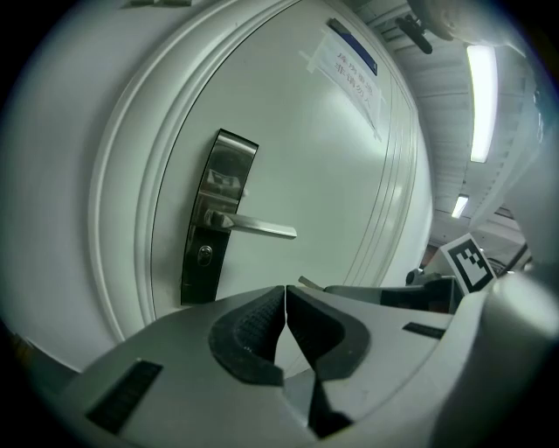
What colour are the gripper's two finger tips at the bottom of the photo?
The gripper's finger tips are black.
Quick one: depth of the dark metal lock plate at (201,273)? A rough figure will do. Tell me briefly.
About 21 cm.
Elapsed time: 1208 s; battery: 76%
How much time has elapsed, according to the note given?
1208 s
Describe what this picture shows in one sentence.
A wide-angle view shows a gripper facing a closed door with a lever handle and a notice stuck on it, with ceiling lights off to the right.
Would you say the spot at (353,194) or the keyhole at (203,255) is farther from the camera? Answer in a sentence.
The spot at (353,194) is further away.
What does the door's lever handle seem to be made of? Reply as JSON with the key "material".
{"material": "metal"}
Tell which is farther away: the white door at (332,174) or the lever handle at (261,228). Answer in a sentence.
That's the white door.
